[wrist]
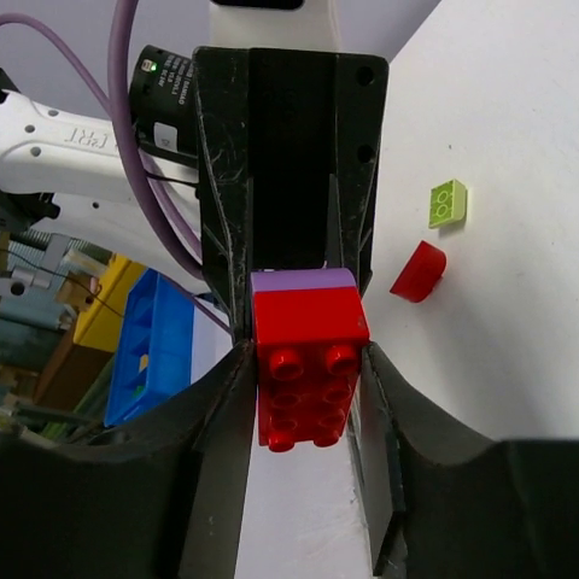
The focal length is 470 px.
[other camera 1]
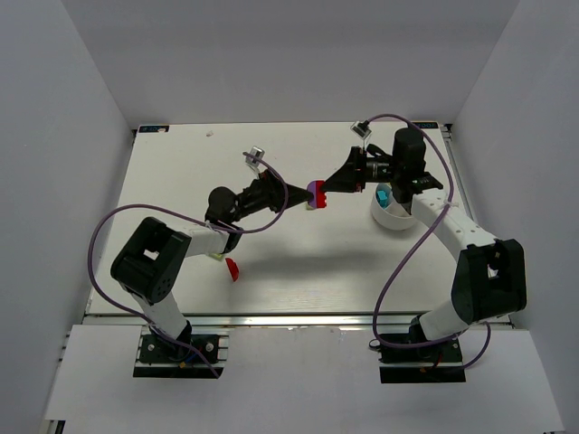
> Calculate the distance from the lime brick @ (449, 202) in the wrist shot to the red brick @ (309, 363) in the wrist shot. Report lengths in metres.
0.387 meters.
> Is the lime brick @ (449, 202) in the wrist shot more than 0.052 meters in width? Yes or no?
No.
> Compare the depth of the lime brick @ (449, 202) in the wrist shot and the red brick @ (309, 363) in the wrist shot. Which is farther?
The lime brick.
